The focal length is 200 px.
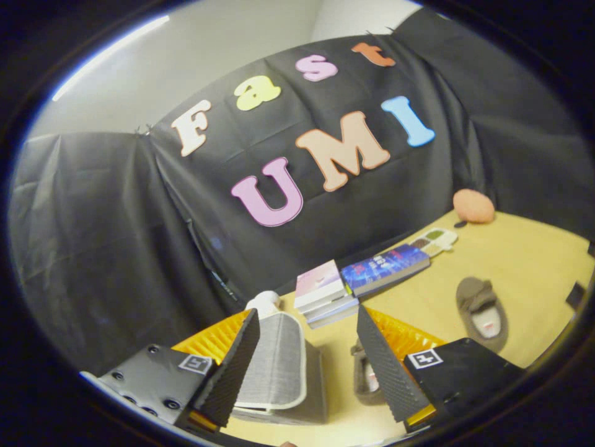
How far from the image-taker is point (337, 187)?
0.912 m

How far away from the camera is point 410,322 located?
357mm

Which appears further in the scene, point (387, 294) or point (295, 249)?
point (295, 249)

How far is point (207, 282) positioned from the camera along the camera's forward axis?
3.136ft

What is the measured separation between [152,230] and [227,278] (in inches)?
20.21

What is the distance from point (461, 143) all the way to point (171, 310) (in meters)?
1.676

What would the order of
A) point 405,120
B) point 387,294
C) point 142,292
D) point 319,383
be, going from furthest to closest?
1. point 405,120
2. point 142,292
3. point 387,294
4. point 319,383

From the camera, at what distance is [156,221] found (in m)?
0.833

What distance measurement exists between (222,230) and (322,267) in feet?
1.927

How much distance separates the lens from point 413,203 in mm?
863

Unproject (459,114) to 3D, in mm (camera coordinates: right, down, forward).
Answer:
(853, -698, 664)

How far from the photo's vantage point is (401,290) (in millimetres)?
494

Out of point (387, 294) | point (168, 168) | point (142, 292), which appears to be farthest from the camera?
point (168, 168)

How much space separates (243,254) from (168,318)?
1.822ft

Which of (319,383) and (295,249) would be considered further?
(295,249)

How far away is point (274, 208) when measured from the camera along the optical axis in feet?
3.225

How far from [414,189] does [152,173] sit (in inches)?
54.58

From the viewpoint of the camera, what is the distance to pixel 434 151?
2.546ft

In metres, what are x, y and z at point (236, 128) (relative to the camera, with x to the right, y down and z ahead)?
(-0.321, -0.564, 0.912)

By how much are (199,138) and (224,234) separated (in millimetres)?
641

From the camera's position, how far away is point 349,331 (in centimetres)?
44.1

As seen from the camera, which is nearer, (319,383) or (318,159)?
(319,383)

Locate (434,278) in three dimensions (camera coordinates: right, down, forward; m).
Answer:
(0.384, 0.174, 0.457)
